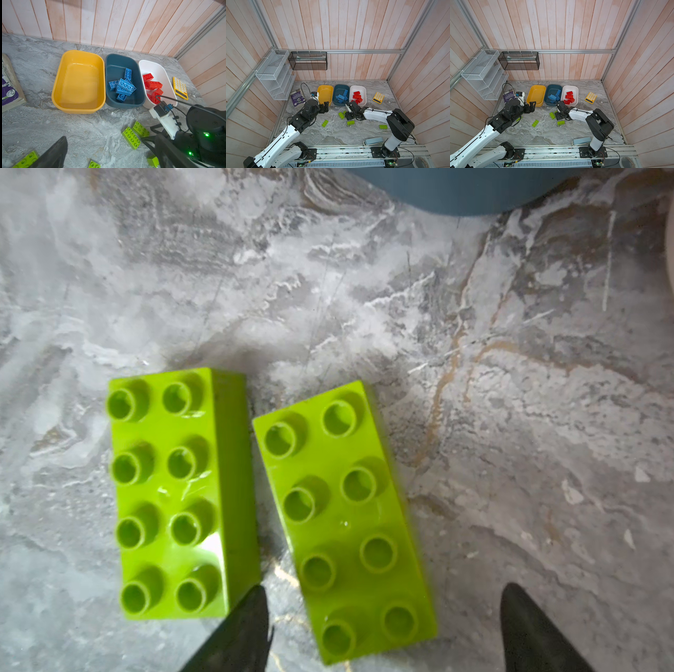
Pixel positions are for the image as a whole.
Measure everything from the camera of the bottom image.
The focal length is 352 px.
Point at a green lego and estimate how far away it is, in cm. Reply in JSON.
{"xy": [346, 520], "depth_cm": 9.0}
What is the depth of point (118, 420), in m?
0.095
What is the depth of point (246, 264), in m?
0.115
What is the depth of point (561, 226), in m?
0.103
